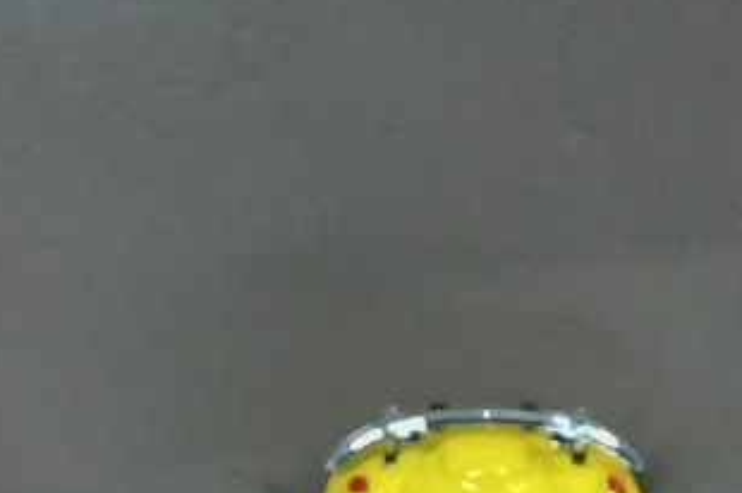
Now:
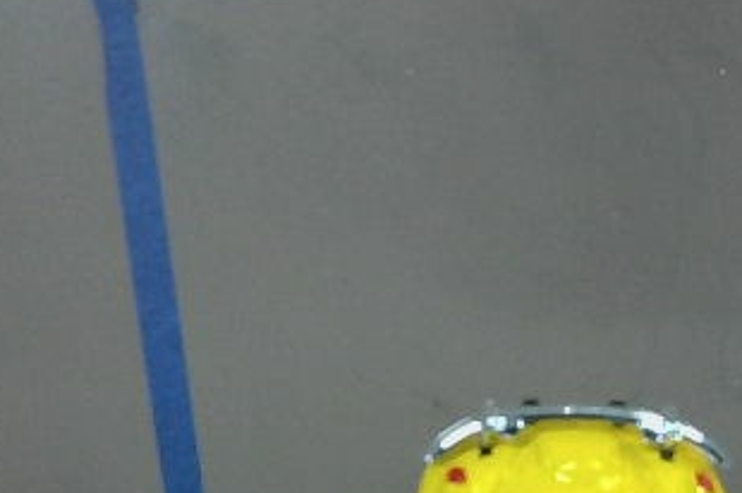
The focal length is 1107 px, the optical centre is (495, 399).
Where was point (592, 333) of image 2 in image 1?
[543, 353]
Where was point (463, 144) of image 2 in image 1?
[288, 16]
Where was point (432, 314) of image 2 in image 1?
[253, 331]
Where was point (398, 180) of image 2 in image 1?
[173, 88]
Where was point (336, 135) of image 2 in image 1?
[50, 7]
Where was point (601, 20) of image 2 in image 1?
out of view
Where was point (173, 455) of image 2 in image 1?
out of view
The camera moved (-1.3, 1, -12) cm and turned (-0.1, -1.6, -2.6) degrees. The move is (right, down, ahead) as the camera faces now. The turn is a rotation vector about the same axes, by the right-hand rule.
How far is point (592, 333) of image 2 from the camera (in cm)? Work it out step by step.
Match in image 1: (543, 353)
Lens distortion: small
Corrected for the turn = (543, 353) rotated by (0.1, 1.6, 2.6) degrees = (576, 354)
Shift in y = 354 - 333 = 21 px
Pixels from centre = 354 - 399 = -45 px
Depth = (focal length · move down - pixels from centre · move ahead) / shift = (1107 · 1 - (-45) · (-12)) / 21 = (1107 - 540) / 21 = 567 / 21 = 27.0 cm
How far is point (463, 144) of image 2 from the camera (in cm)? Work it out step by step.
Match in image 1: (288, 16)
Lens distortion: small
Corrected for the turn = (288, 16) rotated by (0.1, 1.6, 2.6) degrees = (337, 7)
Shift in y = 7 - 144 = -137 px
Pixels from centre = 7 - 399 = -392 px
Depth = (focal length · move down - pixels from centre · move ahead) / shift = (1107 · 1 - (-392) · (-12)) / (-137) = (1107 - 4704) / (-137) = -3597 / (-137) = 26.3 cm
